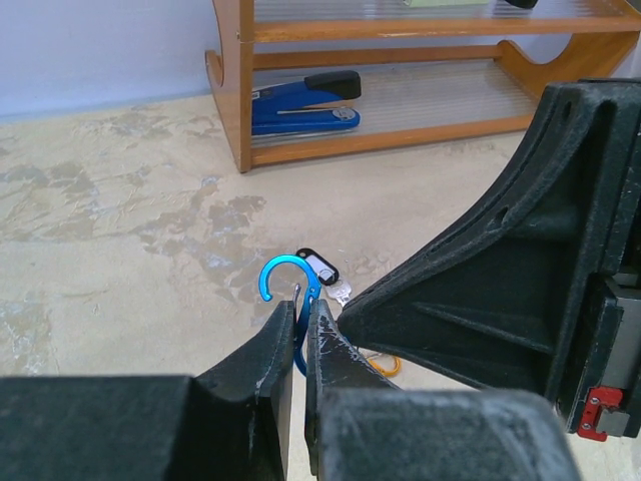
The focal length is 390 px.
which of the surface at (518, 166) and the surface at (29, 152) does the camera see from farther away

surface at (29, 152)

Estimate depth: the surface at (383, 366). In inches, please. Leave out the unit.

13.1

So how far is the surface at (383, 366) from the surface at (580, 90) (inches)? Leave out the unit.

10.9

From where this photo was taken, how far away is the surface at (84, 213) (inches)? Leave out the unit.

14.4

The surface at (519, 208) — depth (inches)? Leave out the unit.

4.3

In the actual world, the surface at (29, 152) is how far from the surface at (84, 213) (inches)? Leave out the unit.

4.1

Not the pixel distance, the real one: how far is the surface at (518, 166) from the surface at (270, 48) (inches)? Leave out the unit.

18.6

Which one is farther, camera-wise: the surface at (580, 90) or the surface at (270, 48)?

surface at (270, 48)

